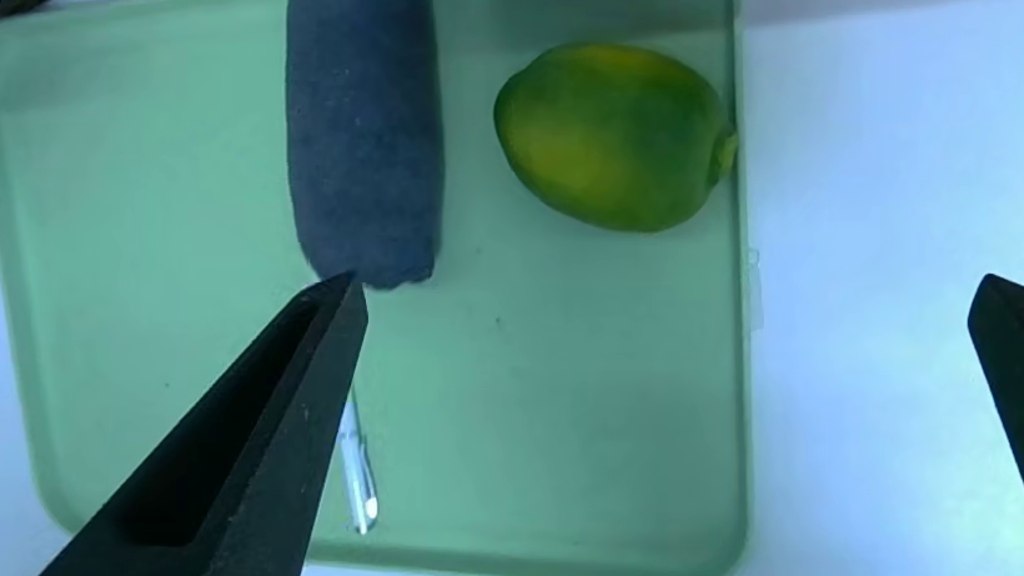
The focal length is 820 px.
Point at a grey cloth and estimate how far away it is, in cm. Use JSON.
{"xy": [364, 46], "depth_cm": 29.9}
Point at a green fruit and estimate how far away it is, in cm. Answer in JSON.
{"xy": [618, 140], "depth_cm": 26.4}
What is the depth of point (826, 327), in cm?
32.6
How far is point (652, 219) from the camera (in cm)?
27.9
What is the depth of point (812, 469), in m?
0.33
